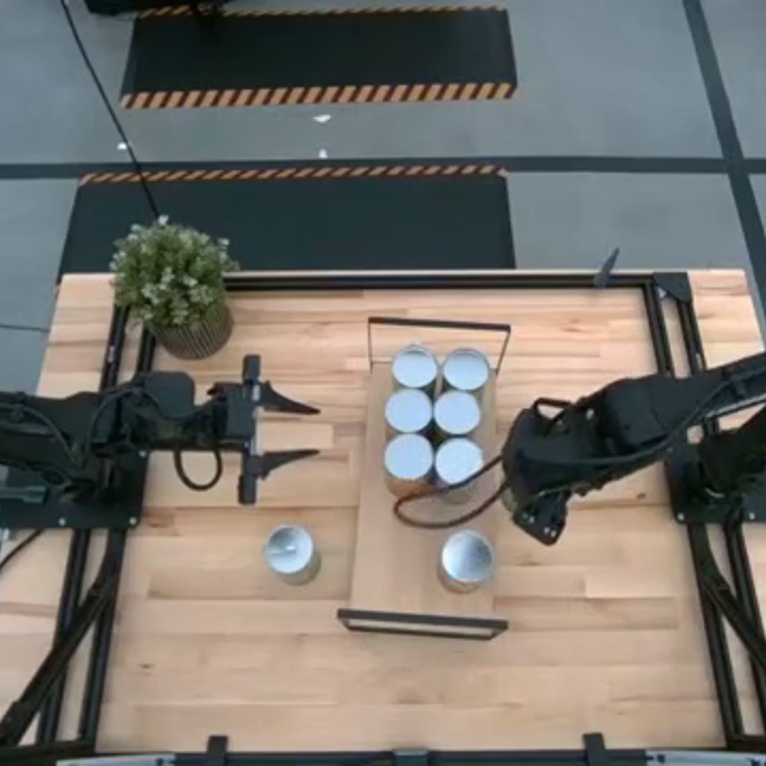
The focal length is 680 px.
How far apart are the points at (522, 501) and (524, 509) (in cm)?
1.2
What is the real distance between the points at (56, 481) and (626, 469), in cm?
71.6
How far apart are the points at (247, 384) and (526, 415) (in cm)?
34.1
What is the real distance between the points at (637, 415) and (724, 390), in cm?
8.8
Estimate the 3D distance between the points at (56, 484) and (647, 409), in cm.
74.4
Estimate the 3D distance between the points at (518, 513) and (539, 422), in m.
0.10
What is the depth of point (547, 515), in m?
0.76
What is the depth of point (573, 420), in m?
0.67
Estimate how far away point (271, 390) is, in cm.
83.3
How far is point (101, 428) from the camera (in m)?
0.78
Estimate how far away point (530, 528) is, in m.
0.75
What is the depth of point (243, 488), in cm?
79.3
